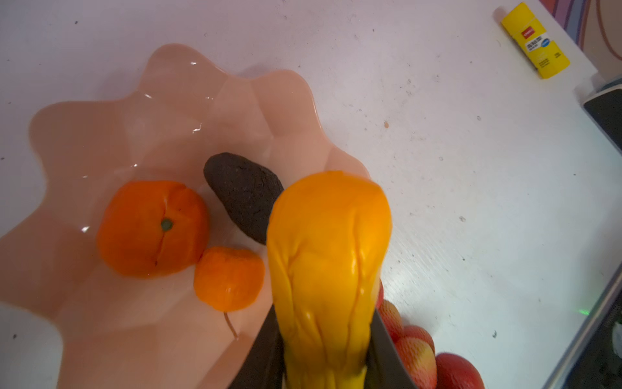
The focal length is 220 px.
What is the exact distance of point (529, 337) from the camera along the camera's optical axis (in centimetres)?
24.7

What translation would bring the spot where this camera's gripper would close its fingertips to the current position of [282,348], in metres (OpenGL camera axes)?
(-0.009, 0.000, 0.020)

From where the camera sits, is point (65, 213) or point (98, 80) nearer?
point (65, 213)

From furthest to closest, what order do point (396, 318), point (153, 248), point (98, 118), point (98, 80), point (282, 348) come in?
point (98, 80)
point (396, 318)
point (98, 118)
point (153, 248)
point (282, 348)

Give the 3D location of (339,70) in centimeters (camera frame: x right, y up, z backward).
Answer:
(3.2, 13.5, -26.0)

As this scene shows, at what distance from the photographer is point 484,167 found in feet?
0.885

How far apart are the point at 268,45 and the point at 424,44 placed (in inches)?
7.84

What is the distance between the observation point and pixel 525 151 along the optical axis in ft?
0.921

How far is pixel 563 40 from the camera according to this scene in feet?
1.033

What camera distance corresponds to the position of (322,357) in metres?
0.066

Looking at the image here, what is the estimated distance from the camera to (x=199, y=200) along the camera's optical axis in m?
0.174

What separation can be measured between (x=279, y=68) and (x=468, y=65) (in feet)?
0.815

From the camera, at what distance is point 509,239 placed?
0.855 feet

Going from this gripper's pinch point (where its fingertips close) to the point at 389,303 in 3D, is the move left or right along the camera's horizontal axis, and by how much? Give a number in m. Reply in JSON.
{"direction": "right", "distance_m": 0.076}

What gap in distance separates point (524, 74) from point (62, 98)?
546mm

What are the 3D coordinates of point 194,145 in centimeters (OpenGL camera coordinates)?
(-11.2, 4.0, -20.6)

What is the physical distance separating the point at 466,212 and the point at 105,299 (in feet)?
1.168

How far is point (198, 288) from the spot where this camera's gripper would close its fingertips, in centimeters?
10.8

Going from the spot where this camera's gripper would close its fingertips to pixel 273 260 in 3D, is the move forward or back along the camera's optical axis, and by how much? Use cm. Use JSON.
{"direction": "back", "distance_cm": 2.4}

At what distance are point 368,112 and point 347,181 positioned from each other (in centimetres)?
21.0

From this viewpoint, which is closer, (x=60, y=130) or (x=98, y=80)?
(x=60, y=130)

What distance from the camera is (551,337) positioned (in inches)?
9.89

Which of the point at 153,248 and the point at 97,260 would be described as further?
the point at 97,260

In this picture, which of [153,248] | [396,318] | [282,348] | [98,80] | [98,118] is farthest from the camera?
[98,80]

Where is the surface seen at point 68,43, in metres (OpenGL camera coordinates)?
(-0.248, 0.140, -0.221)

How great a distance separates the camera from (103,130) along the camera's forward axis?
0.552 ft

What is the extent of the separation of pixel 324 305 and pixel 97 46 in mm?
326
